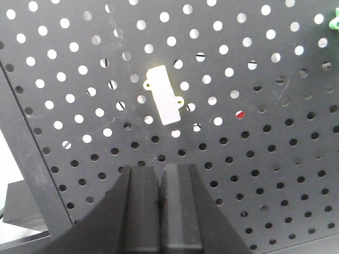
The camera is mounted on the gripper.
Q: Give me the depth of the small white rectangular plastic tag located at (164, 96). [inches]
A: About 7.0 inches from the camera.
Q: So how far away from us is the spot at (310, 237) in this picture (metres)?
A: Maybe 0.231 metres.
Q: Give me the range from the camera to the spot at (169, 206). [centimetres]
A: Roughly 8.7 centimetres from the viewpoint.
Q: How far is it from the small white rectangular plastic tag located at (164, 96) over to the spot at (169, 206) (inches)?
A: Looks like 4.0 inches.
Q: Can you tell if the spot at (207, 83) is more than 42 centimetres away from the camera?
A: no
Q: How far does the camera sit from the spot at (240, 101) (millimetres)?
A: 192 millimetres.
